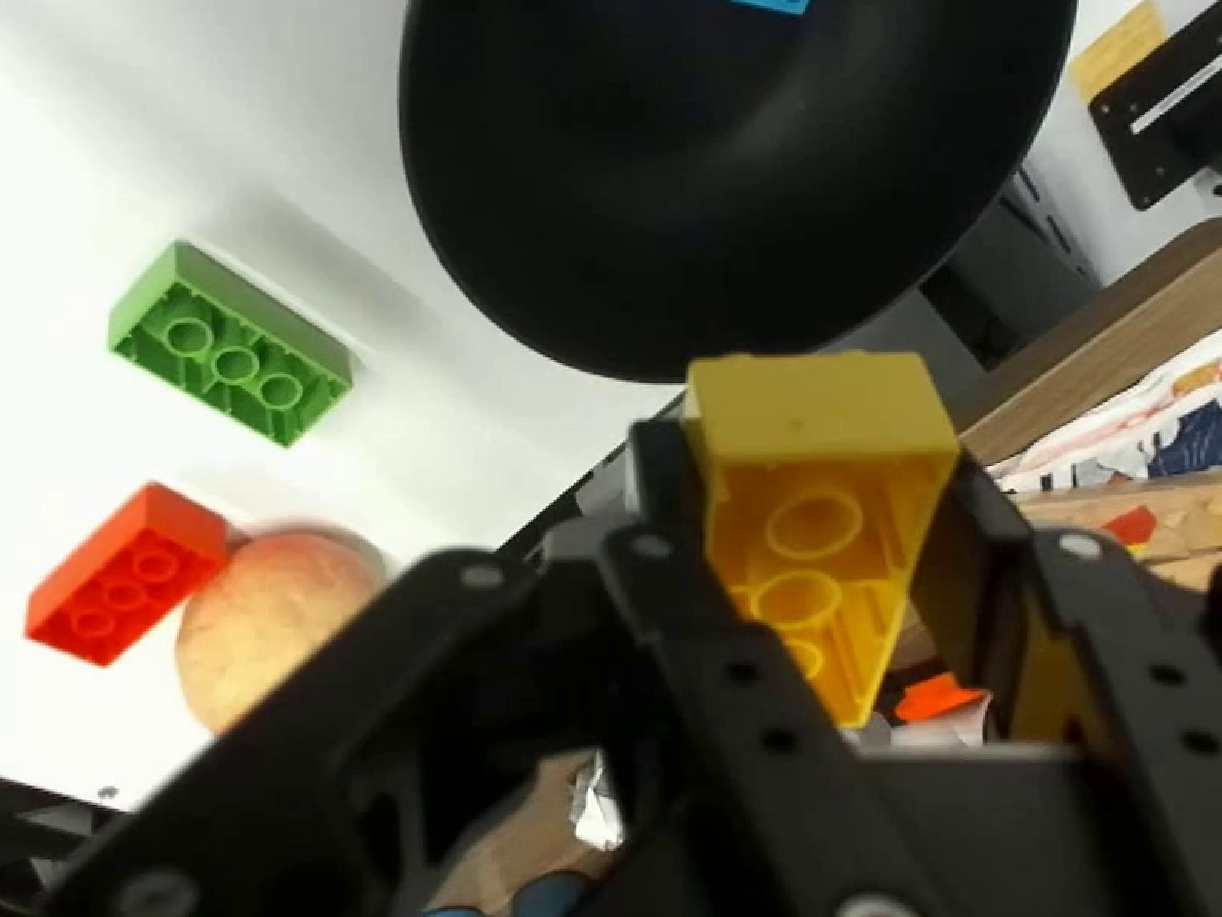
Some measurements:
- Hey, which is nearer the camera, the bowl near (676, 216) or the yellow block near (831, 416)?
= yellow block
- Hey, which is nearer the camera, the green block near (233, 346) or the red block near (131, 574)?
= green block
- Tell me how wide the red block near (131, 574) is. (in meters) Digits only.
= 0.037
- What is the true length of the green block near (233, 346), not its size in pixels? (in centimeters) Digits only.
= 6.7
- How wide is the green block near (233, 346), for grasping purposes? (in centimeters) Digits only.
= 3.8
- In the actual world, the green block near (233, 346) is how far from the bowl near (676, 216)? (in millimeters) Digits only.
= 137
